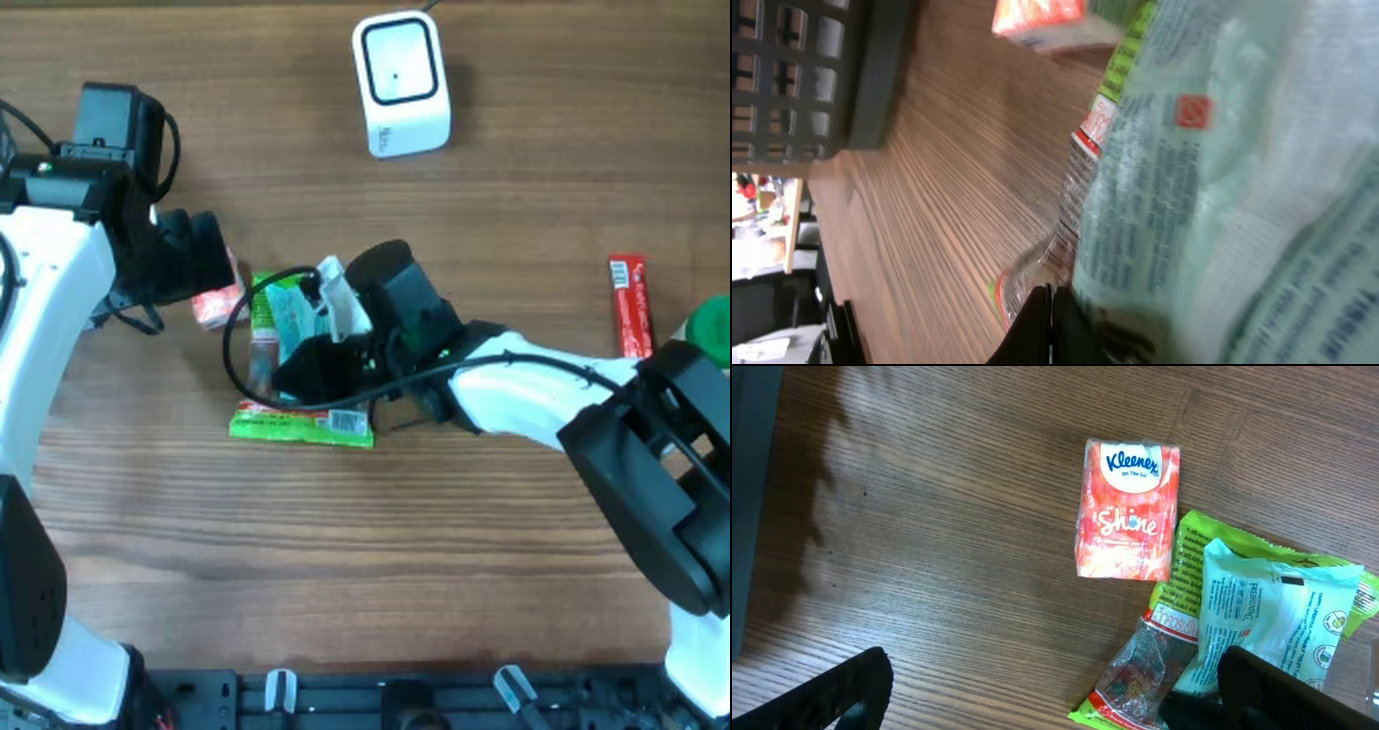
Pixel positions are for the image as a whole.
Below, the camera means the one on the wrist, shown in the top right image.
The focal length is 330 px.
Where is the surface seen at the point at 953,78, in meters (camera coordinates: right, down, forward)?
(-0.064, -0.066, 0.211)

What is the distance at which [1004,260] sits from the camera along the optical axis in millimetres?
162

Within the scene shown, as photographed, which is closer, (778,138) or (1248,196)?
(1248,196)

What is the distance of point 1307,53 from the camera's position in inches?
2.41

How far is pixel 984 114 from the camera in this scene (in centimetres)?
18.1

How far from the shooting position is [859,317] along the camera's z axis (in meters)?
0.353

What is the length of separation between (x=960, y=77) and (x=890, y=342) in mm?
231

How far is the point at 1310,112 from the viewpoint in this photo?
0.200 feet

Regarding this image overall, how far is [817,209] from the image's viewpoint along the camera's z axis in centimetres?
56.2

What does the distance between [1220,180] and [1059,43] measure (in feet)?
0.246

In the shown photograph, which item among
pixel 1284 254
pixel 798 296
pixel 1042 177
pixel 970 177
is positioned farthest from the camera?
pixel 798 296

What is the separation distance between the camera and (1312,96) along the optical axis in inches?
2.39

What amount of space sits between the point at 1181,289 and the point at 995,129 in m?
0.127

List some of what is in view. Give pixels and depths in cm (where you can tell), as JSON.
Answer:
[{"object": "packet", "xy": [1217, 182], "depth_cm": 7.0}, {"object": "dark wire basket", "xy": [801, 70]}]

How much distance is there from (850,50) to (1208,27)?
10.78 inches

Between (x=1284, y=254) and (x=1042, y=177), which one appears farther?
(x=1042, y=177)

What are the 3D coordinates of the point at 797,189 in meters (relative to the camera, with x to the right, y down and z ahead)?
(-1.328, 0.044, 1.691)

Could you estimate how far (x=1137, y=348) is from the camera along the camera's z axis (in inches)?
2.98
